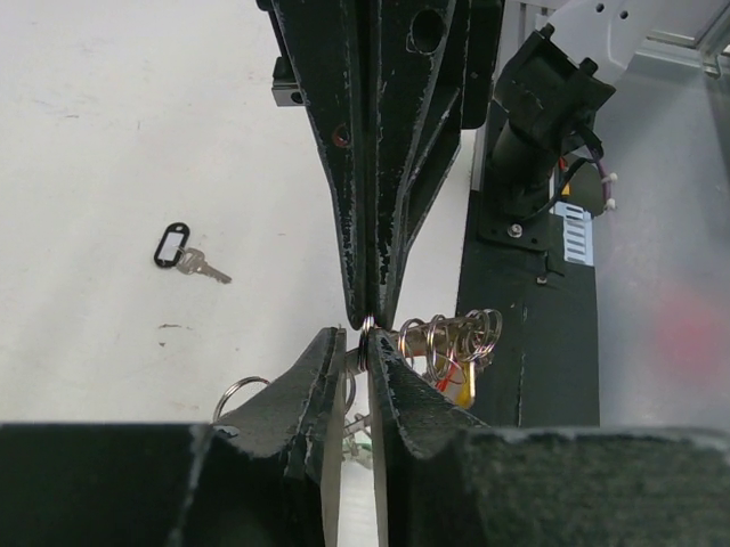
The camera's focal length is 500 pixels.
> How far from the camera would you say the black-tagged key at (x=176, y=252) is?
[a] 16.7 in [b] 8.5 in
a
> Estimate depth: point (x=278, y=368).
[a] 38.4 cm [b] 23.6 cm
a
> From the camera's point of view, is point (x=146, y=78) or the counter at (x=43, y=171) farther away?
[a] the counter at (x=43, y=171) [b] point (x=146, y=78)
b
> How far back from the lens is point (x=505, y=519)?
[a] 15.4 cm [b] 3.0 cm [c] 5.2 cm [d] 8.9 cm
b
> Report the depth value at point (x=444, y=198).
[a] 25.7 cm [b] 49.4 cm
b
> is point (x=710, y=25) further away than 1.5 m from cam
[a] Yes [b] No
b
